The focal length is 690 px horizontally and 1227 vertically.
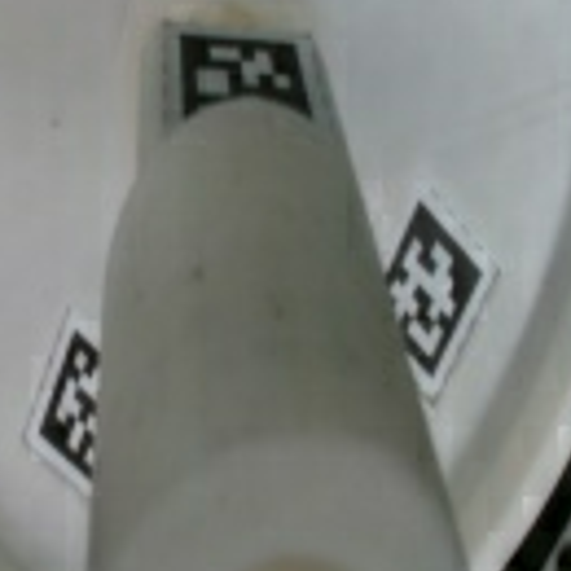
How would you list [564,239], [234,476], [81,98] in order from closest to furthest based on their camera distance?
[234,476] < [81,98] < [564,239]

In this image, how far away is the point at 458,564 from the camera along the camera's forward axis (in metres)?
0.072

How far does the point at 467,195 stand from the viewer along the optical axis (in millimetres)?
175

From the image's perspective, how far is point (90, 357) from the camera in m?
0.173

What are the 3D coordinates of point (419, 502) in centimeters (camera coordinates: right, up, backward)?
(1.3, -1.2, -6.8)

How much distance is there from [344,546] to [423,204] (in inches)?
4.44

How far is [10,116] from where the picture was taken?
0.158m

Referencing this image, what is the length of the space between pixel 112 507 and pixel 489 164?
0.127 metres

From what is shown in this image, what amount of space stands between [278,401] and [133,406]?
1.7 centimetres

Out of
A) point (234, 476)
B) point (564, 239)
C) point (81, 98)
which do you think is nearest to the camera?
point (234, 476)

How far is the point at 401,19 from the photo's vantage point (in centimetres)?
16.4

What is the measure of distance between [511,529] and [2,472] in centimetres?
13.4

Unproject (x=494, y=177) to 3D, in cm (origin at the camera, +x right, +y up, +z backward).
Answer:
(5.0, 1.5, -17.5)

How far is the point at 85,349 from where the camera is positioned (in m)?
0.172

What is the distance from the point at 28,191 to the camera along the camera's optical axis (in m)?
0.162

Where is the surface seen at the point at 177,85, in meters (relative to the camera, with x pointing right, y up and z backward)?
(-0.016, 0.017, -0.104)

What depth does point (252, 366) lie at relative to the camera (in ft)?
0.224

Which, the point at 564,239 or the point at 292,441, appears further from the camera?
the point at 564,239

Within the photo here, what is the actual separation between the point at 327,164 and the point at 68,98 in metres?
0.089

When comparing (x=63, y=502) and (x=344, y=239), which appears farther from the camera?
(x=63, y=502)

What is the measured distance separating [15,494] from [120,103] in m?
0.065

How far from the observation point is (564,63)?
17.0cm

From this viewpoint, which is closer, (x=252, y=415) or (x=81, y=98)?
(x=252, y=415)
